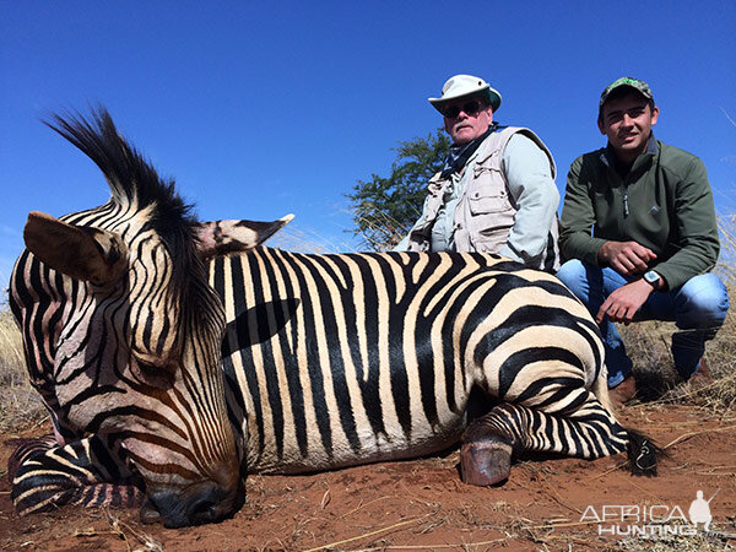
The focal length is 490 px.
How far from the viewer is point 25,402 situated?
4.82 m

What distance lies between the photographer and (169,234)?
7.32 ft

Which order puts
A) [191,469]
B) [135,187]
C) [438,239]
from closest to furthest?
1. [191,469]
2. [135,187]
3. [438,239]

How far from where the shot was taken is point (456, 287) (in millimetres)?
2986

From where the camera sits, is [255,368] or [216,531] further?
[255,368]

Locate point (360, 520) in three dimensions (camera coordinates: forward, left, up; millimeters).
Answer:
(2170, 35, -1083)

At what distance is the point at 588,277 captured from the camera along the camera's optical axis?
4.34m

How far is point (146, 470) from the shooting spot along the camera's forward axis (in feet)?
6.72

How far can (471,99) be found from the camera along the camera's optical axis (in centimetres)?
488

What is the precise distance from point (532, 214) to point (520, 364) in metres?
1.59

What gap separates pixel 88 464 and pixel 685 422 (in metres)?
3.91

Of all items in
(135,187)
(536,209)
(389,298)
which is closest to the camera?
(135,187)

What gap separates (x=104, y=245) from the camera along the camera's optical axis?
195 centimetres

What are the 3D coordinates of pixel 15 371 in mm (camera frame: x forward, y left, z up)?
(6348, 4567, -1231)

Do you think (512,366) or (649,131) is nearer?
(512,366)

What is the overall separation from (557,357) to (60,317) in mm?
2534

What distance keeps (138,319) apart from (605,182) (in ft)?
13.0

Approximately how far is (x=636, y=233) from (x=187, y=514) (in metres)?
3.91

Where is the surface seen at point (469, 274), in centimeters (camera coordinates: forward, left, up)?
(307, -63, 1)

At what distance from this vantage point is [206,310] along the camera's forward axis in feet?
7.17

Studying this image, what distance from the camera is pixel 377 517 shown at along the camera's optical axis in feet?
7.17

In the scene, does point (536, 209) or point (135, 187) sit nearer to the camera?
point (135, 187)

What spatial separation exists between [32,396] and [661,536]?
18.0 feet
